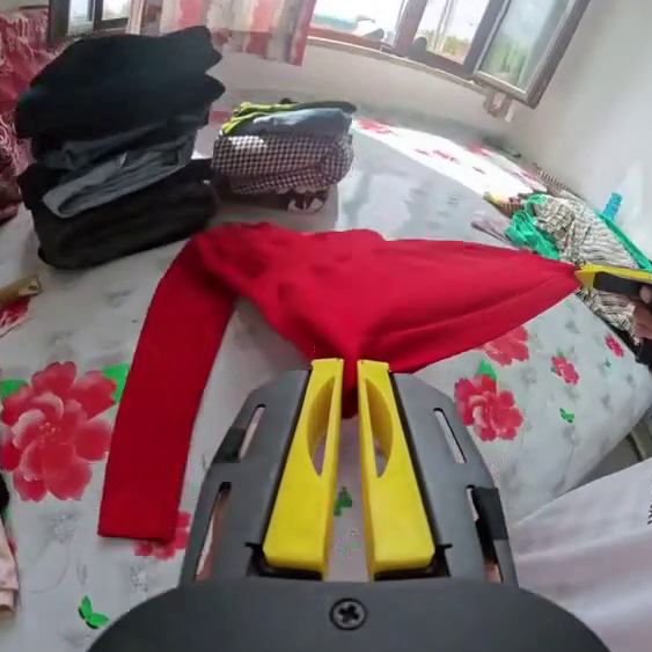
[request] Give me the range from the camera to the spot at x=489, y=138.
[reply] ~83.6 inches
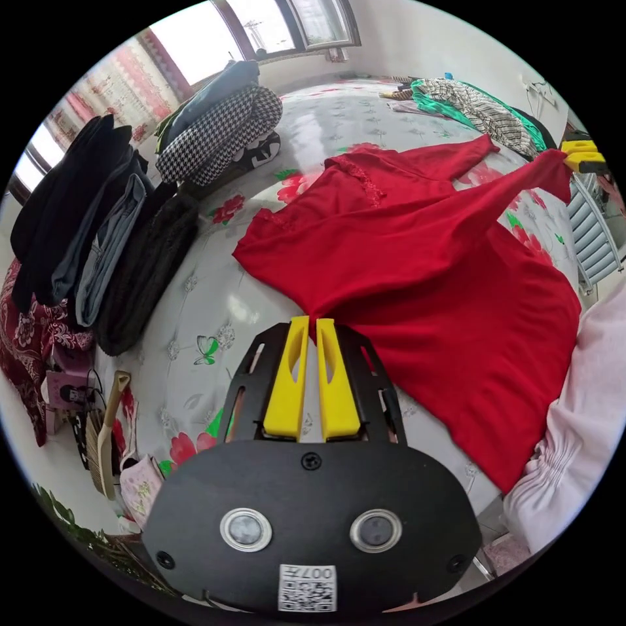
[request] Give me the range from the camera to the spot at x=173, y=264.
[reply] ~11.7 inches
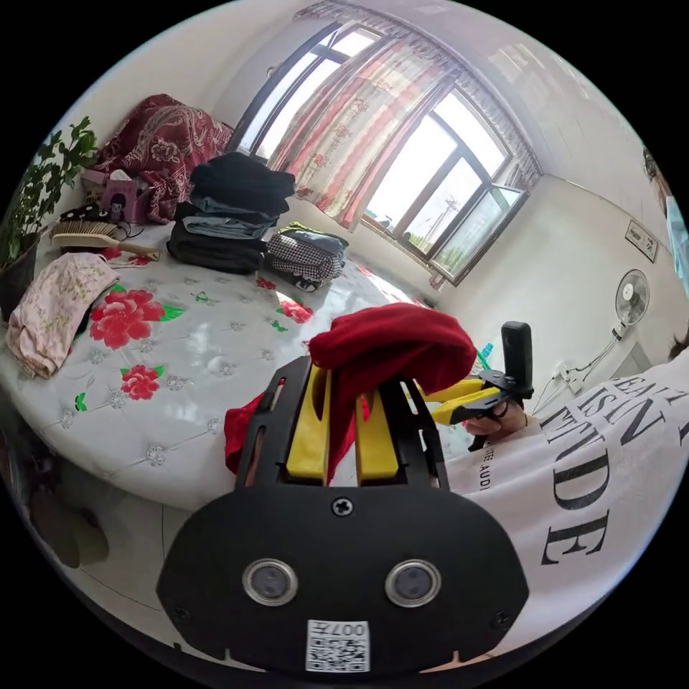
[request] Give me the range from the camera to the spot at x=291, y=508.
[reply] ~1.7 inches
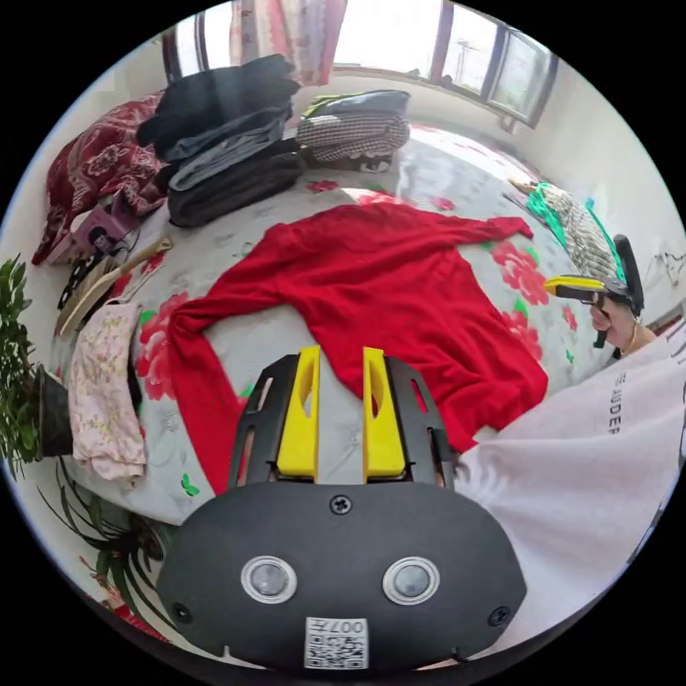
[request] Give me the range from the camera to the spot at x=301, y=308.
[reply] ~11.4 inches
